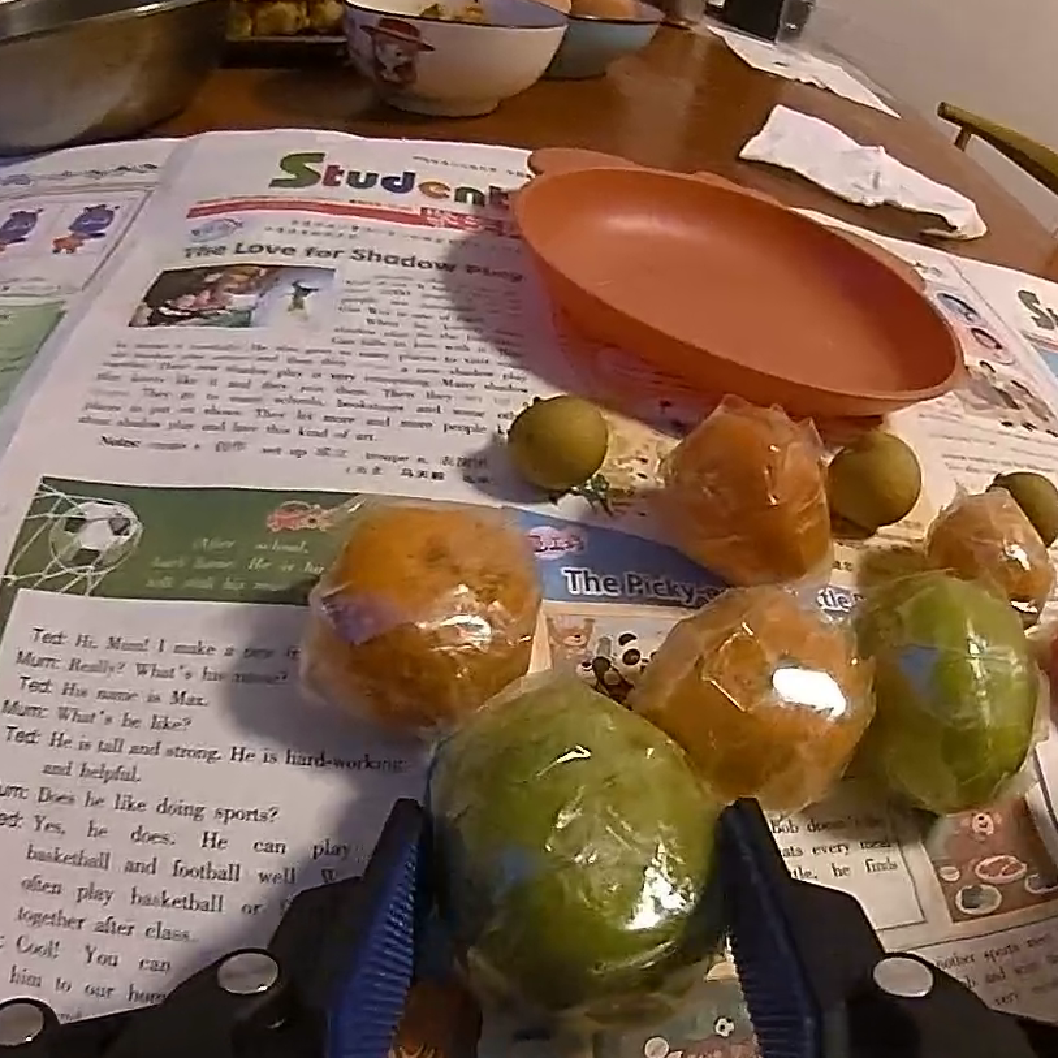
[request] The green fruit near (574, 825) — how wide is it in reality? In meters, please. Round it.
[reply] The true width of the green fruit near (574, 825) is 0.04 meters.
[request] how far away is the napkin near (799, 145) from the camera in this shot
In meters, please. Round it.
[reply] From where the picture was taken, the napkin near (799, 145) is about 0.43 meters away.
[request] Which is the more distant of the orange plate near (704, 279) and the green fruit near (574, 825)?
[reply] Between the orange plate near (704, 279) and the green fruit near (574, 825), the object deeper in the scene is the orange plate.
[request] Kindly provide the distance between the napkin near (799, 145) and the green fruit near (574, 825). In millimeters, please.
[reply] The 3D distance between the napkin near (799, 145) and the green fruit near (574, 825) comes to 494 millimeters.
